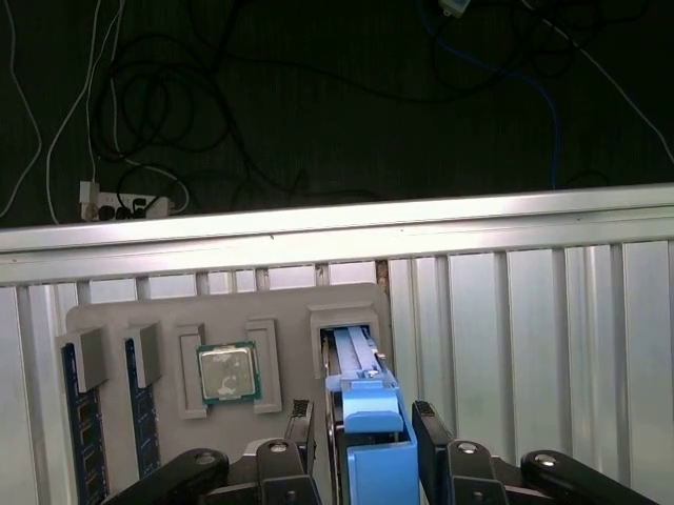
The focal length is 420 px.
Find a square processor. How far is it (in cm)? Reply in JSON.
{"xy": [228, 372], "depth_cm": 25.8}
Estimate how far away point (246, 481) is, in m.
0.10
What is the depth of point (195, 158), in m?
1.09
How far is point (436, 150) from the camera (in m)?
1.10
